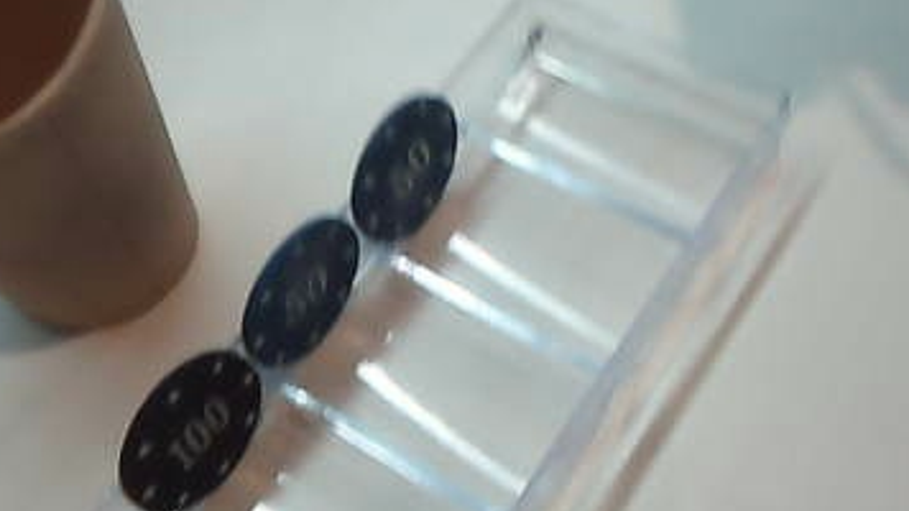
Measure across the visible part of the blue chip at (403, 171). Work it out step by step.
Actual size ≈ 3.6 cm
Endpoints: (376, 239), (433, 97)
Apparent size = sqrt((433 - 376)^2 + (239 - 97)^2) = 153 px
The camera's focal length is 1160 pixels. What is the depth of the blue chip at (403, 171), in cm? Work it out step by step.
Distance from the camera = focal length * actual size / apparent size = 1160 * 3.6 / 153 = 27.3 cm
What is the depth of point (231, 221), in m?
0.302
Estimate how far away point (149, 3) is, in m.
0.345
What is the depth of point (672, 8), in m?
0.320
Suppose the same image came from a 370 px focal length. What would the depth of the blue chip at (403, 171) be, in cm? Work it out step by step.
Distance from the camera = focal length * actual size / apparent size = 370 * 3.6 / 153 = 8.7 cm
